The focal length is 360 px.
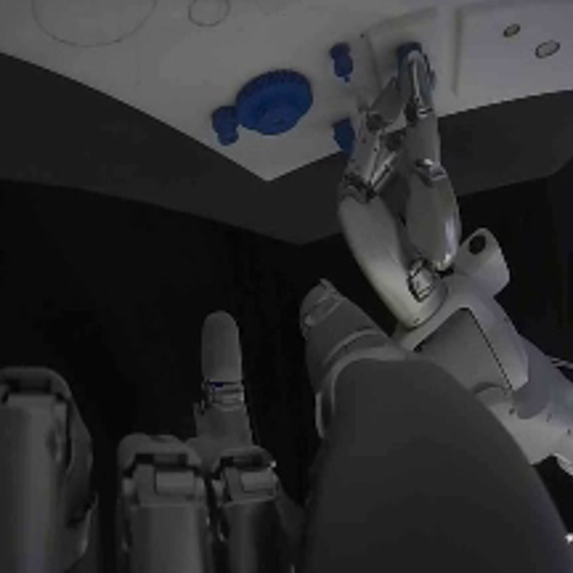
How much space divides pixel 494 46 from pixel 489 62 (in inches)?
0.88

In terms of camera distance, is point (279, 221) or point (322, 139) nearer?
point (322, 139)

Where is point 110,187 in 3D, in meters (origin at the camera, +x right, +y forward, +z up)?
(-0.180, 0.347, 0.090)

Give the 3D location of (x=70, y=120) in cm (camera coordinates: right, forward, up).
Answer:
(-15.5, 23.1, 10.5)

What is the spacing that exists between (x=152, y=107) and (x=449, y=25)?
0.220m

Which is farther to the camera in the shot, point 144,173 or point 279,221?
point 279,221

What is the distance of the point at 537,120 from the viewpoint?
0.388 meters

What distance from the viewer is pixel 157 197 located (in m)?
0.410

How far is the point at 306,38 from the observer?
0.762 ft

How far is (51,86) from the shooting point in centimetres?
19.3

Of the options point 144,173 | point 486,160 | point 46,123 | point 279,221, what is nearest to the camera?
point 46,123

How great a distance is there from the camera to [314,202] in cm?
59.3

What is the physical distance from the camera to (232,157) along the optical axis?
37.3 cm

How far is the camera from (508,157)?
0.519 meters

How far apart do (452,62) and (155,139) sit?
25.3 cm

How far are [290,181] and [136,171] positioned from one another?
0.212m

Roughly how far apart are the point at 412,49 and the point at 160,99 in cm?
18.1

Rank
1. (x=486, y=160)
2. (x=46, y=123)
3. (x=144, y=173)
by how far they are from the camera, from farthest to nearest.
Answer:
(x=486, y=160) > (x=144, y=173) > (x=46, y=123)

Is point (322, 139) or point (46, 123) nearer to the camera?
point (46, 123)

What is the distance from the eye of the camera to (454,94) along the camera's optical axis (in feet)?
1.042

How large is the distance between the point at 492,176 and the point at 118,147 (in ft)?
2.026

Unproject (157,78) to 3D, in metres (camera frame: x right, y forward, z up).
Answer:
(-0.086, 0.227, 0.117)

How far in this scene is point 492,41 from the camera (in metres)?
0.235
